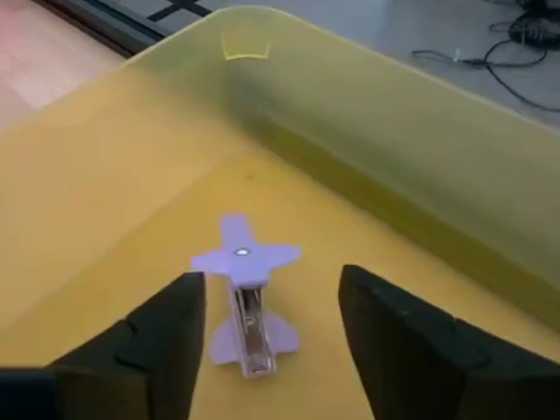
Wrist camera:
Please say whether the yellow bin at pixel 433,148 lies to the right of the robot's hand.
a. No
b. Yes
b.
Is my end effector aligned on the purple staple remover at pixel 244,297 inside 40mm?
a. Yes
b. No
a.
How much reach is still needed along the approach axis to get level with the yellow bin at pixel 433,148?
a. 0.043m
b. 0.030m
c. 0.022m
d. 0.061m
a.
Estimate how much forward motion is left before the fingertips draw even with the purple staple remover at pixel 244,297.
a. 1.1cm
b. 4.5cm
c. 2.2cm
c.
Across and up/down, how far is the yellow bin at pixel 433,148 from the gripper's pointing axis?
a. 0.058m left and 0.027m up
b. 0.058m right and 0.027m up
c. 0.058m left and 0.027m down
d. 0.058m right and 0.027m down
b.
